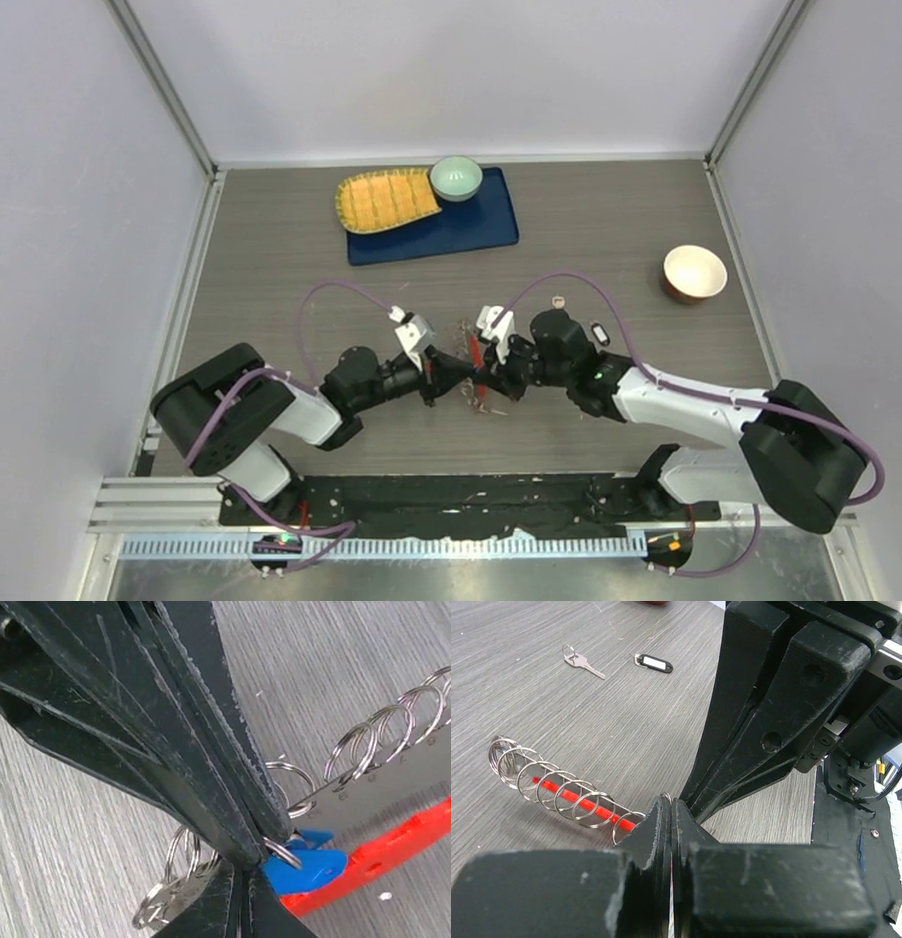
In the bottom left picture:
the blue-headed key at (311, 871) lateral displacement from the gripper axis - Right 21 millimeters.
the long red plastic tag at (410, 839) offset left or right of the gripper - Right 62 millimeters.
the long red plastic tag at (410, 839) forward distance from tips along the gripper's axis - 25 millimeters.
